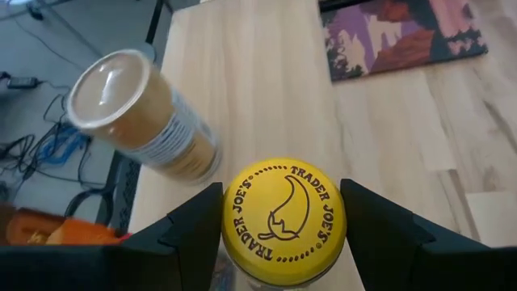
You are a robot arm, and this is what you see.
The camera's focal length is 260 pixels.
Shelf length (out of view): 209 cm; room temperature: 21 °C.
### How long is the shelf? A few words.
209 cm

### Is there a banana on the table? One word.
No

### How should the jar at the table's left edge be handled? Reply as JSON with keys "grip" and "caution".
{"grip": "close around the sides of the jar", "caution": "avoid knocking it off the table edge"}

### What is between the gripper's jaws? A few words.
A jar with a yellow lid

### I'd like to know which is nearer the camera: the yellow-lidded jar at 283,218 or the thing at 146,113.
the yellow-lidded jar

